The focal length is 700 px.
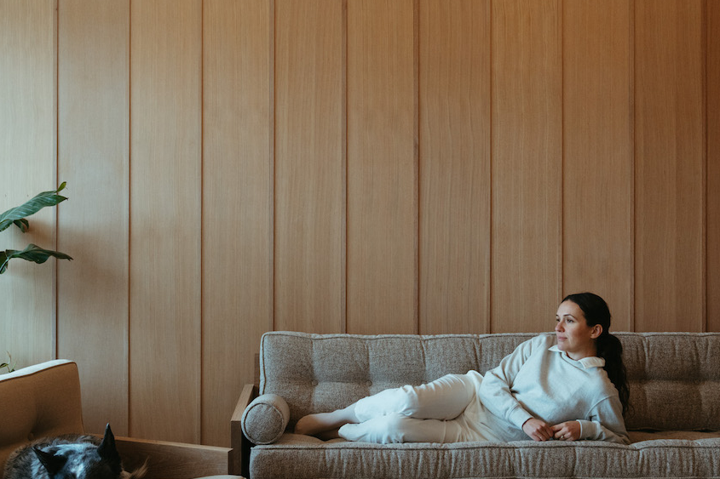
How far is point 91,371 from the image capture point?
338cm

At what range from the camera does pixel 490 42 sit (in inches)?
135

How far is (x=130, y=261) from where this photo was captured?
3392 millimetres

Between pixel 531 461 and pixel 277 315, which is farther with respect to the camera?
pixel 277 315

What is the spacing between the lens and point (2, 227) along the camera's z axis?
10.1 ft

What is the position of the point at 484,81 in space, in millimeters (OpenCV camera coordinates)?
(604, -770, 3430)

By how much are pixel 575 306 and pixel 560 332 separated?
0.12 metres

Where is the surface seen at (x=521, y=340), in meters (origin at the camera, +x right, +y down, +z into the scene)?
(0.72, 0.45, 3.14)

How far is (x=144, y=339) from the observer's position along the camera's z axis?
339cm

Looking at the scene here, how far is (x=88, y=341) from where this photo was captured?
11.1ft

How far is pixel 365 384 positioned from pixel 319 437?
1.01 feet

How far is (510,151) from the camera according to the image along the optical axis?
3443mm

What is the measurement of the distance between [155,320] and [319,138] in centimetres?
118

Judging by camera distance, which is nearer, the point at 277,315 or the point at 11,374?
the point at 11,374

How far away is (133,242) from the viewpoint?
340cm

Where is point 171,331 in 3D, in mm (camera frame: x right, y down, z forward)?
(-909, 444, 3393)

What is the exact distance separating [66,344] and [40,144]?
976 mm

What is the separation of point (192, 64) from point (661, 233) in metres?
2.42

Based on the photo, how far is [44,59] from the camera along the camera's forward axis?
3393 mm

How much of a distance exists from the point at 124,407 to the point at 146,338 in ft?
1.13
